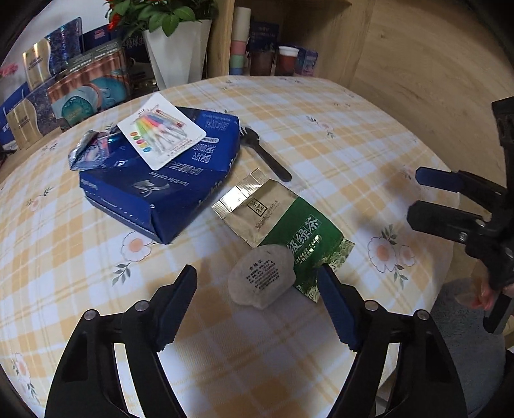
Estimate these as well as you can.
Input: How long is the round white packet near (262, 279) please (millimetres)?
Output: 54 mm
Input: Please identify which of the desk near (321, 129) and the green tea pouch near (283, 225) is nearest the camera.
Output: the green tea pouch
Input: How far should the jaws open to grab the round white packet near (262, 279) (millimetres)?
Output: 38 mm
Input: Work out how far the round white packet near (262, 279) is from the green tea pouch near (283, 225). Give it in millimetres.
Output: 44 mm
